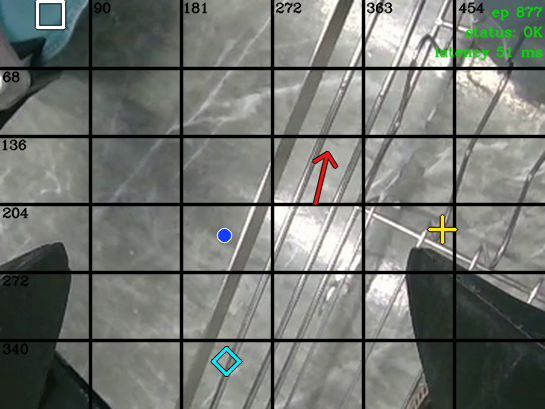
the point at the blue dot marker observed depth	16.2 in
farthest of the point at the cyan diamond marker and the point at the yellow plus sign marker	the point at the cyan diamond marker
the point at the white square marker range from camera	16.8 in
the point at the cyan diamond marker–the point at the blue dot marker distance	3.4 in
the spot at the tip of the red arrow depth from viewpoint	14.7 in
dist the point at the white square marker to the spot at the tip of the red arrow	9.1 in
